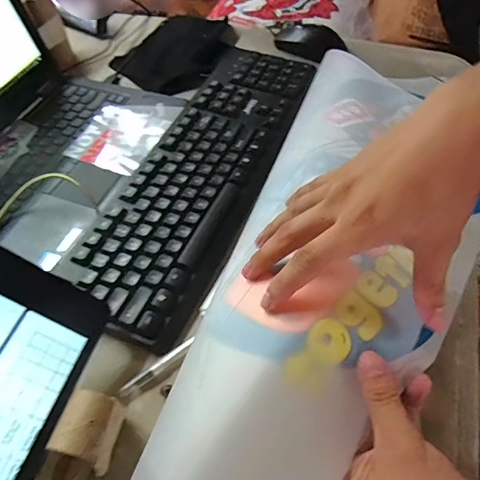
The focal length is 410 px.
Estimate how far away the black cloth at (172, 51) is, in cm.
64.1
